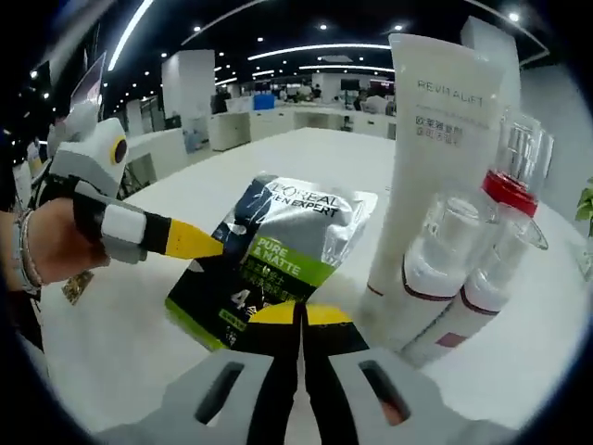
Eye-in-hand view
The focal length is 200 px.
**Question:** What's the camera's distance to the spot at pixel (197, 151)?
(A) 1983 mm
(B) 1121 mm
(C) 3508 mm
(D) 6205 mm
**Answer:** C

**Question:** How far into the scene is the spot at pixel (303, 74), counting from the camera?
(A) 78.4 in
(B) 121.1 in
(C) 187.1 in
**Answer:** C

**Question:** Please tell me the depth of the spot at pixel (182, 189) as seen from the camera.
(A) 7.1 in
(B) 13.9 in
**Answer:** B

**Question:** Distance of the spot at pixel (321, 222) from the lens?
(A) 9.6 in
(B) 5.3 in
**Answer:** B

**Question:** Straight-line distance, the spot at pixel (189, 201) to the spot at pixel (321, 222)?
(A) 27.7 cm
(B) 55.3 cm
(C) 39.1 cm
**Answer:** A

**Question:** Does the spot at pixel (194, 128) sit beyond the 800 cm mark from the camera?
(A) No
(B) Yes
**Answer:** A

